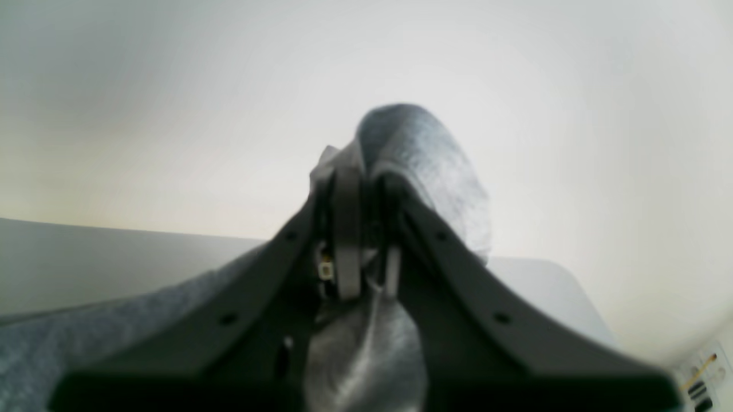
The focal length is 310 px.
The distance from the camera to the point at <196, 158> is 54 centimetres.
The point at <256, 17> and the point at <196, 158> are 25 centimetres apart.
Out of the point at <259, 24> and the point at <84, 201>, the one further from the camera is the point at <84, 201>.
